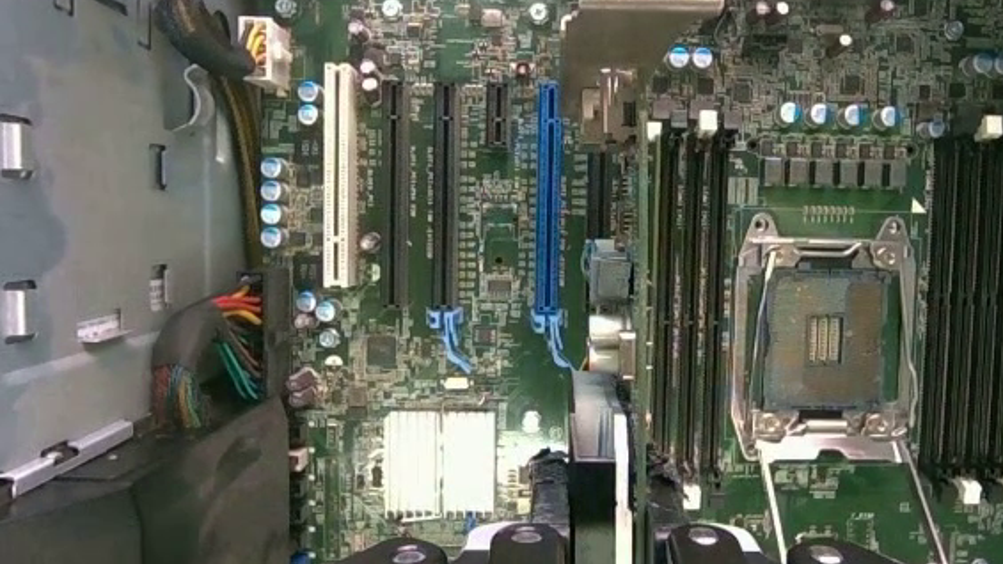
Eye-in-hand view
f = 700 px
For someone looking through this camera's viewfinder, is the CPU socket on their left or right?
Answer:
right
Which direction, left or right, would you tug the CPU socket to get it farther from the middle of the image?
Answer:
right
